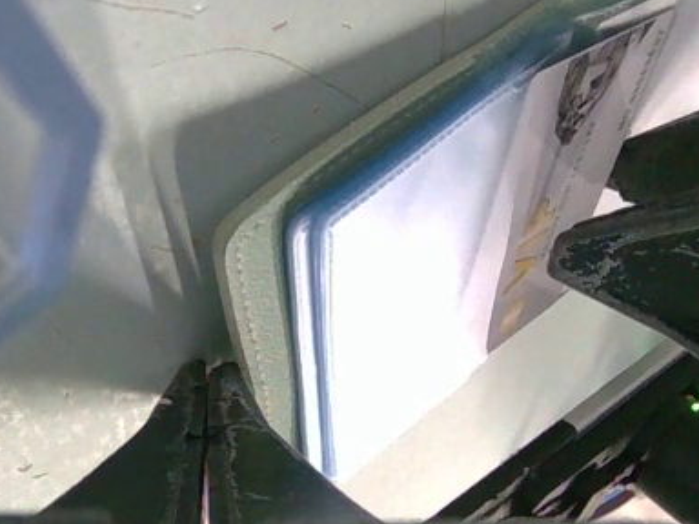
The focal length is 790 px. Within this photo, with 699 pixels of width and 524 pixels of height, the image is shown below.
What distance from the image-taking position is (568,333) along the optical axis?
274mm

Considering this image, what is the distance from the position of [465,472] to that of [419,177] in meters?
0.18

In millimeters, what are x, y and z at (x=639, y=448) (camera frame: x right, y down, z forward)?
(132, 87, 388)

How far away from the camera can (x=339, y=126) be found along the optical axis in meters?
0.13

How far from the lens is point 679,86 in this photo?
0.20 metres

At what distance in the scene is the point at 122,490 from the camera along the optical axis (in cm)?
8.1

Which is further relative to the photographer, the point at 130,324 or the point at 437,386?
the point at 437,386

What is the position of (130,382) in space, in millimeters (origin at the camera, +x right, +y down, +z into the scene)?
(-39, 22, 135)

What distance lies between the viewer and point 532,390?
28.5 cm

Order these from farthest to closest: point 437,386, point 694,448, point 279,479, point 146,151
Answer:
point 694,448
point 437,386
point 146,151
point 279,479

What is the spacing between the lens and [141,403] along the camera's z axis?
14.0cm

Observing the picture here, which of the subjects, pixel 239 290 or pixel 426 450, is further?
pixel 426 450

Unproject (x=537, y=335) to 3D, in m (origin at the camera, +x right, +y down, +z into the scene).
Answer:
(0.057, 0.023, 0.255)

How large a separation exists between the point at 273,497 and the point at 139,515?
15 mm

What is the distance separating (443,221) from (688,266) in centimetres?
5.0

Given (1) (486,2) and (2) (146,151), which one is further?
(1) (486,2)

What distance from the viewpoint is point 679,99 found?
20.7cm

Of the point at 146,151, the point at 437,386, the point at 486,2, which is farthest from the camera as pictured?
the point at 437,386

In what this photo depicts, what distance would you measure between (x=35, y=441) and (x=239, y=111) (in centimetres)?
6.5

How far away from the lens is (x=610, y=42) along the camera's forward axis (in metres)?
0.16

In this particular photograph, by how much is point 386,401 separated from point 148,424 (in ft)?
0.29

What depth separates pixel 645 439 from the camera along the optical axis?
1.271ft

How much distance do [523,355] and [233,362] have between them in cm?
13.8
